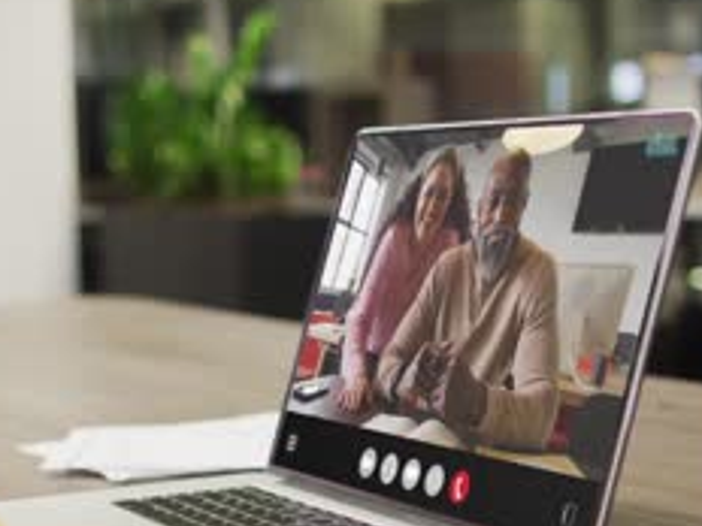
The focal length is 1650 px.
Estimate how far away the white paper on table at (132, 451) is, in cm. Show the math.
Opposite edges: (19, 451), (276, 430)
Real size ≈ 18.6 cm
Apparent size = √((276 - 19)² + (451 - 430)²) = 258 px
Depth = focal length · real size / apparent size = 1650 · 18.6 / 258 = 119.0 cm
